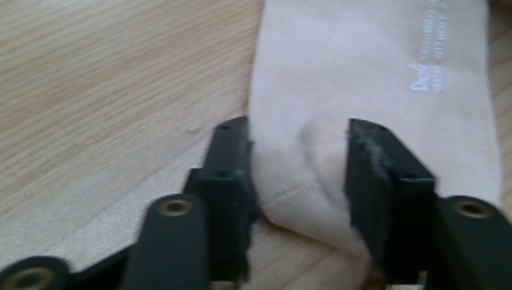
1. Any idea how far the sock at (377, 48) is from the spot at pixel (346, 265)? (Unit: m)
about 0.069 metres
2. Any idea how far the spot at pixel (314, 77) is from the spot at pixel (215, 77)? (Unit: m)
about 0.034 metres
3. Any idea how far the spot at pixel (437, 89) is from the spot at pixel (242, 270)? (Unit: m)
about 0.085 metres
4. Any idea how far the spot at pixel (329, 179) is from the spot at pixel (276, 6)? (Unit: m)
about 0.069 metres
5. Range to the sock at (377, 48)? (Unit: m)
about 0.121 metres
